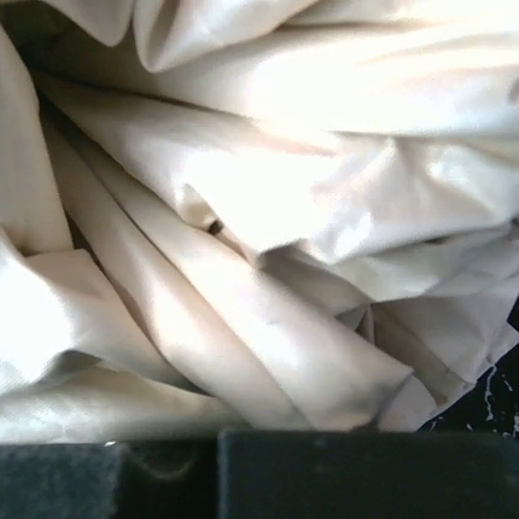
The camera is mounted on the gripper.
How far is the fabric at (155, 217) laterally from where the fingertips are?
left: 9 millimeters
